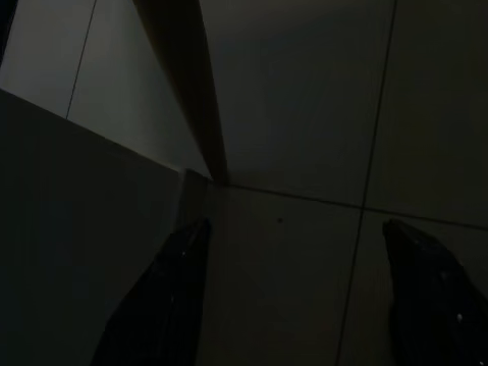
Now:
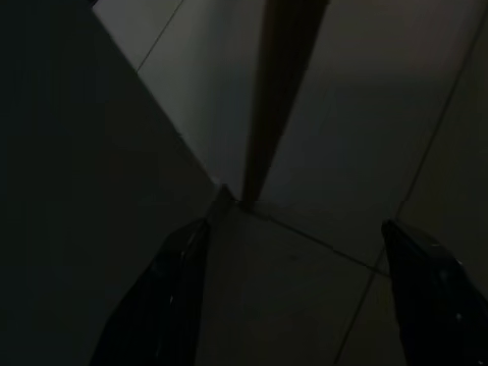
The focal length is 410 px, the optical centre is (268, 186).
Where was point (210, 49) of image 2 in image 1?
[142, 31]
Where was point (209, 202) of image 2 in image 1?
[179, 190]
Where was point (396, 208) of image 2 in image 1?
[370, 140]
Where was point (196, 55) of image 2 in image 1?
[130, 41]
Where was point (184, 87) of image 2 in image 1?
[129, 78]
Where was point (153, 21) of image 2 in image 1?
[77, 19]
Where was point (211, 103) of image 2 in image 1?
[159, 87]
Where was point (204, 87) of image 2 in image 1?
[147, 72]
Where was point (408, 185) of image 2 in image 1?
[375, 113]
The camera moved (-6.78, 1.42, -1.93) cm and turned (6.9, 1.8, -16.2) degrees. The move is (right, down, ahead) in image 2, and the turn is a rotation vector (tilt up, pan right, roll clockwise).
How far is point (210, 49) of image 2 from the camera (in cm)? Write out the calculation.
Match in image 1: (142, 31)
Lens distortion: small
With the camera's turn undone = (142, 31) rotated by (-6.9, -1.8, 16.2) degrees = (174, 54)
Parallax in x = 174 − 210 = -36 px
Pixels from centre = 174 − 268 = -94 px
Depth = (focal length × move right − pixels from centre × move ahead) ÷ parallax = (410 × (-6.78) − (-94) × (-1.93)) ÷ (-36) = (-2779.8 − 181.42) ÷ (-36) = -2961.22 ÷ (-36) = 82.3 cm
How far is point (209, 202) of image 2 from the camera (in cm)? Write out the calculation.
Match in image 1: (179, 190)
Lens distortion: small
With the camera's turn undone = (179, 190) rotated by (-6.9, -1.8, 16.2) degrees = (161, 212)
Parallax in x = 161 − 209 = -48 px
Pixels from centre = 161 − 268 = -107 px
Depth = (focal length × move right − pixels from centre × move ahead) ÷ parallax = (410 × (-6.78) − (-107) × (-1.93)) ÷ (-48) = (-2779.8 − 206.51) ÷ (-48) = -2986.31 ÷ (-48) = 62.2 cm
